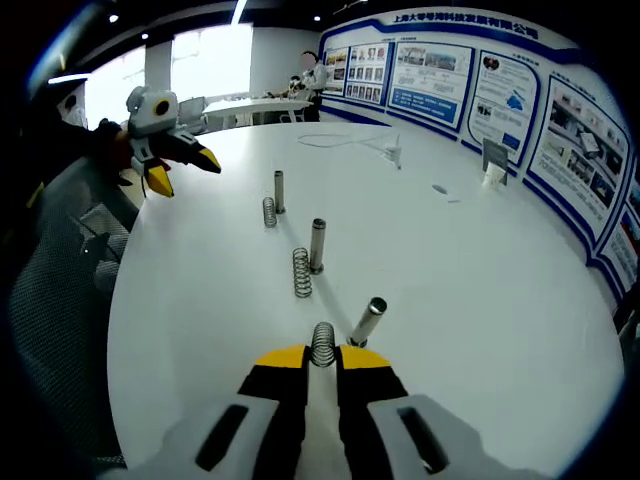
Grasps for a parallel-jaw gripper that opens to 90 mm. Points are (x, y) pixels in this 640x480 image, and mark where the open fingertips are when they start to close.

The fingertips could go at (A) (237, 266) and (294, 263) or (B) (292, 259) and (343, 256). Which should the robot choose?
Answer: B

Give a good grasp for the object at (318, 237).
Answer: [[300, 246], [332, 253]]

